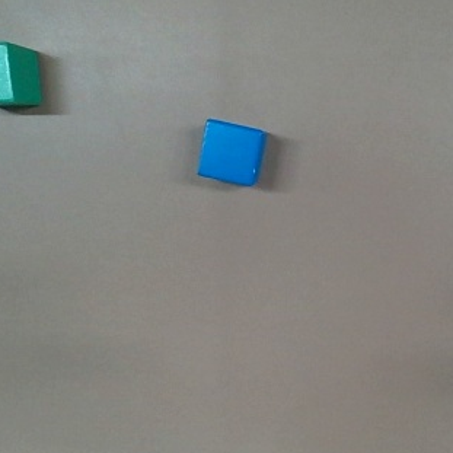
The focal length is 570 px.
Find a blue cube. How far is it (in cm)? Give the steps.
Location: (232, 146)
Edges: (201, 147), (260, 159)
Span in pixels = √((260 - 201)² + (159 - 147)²) = 60 px
Real span ≈ 5.3 cm
Distance = focal length × real span / span in pixels = 570 × 5.3 / 60 = 50.4 cm
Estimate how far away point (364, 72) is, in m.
0.514
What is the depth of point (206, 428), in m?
0.609
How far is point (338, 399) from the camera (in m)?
0.592
